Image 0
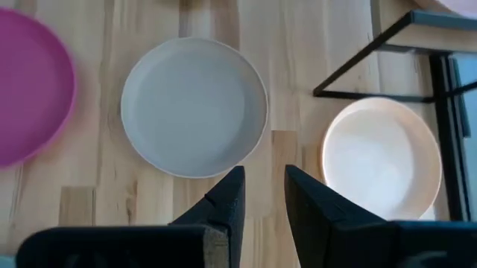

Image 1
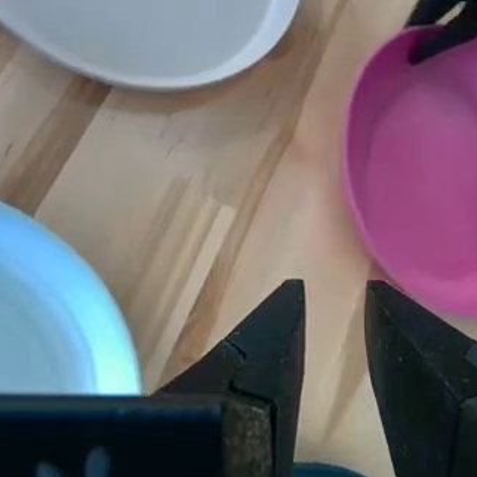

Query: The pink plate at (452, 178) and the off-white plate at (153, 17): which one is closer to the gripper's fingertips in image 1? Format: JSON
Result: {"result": "off-white plate"}
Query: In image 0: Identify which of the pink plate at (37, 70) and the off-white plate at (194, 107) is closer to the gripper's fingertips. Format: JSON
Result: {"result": "off-white plate"}
